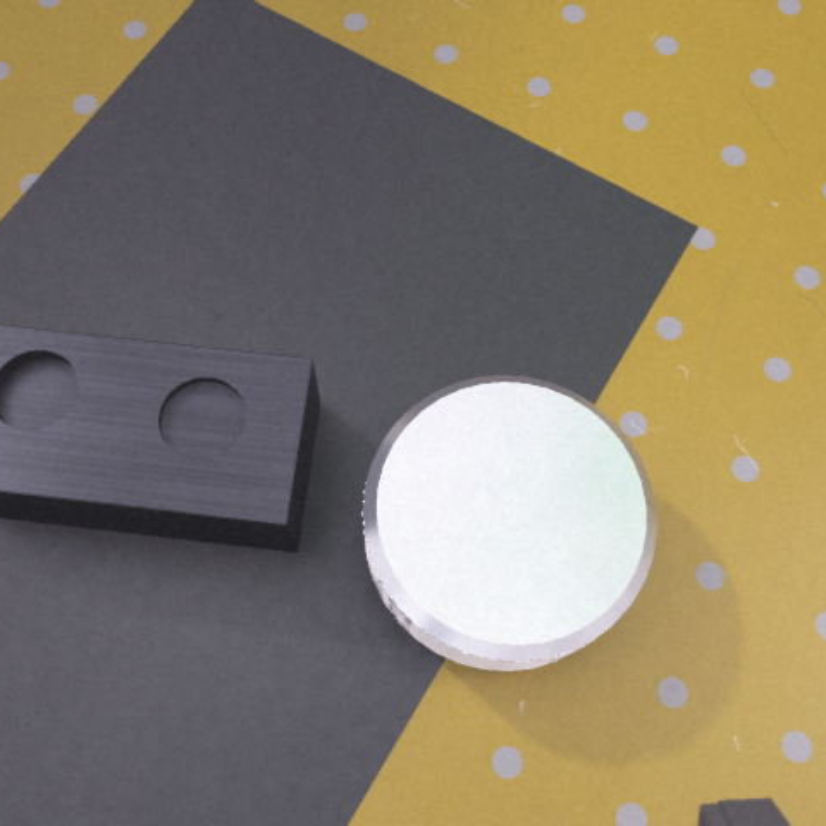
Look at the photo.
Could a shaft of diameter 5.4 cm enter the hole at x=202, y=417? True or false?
false
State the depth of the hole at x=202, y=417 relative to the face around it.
roughly 0.4 cm
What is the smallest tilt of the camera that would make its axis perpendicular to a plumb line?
roughly 70°
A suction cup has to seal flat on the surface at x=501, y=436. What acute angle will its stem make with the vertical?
roughly 0°
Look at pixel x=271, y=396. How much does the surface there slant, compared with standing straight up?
roughly 90°
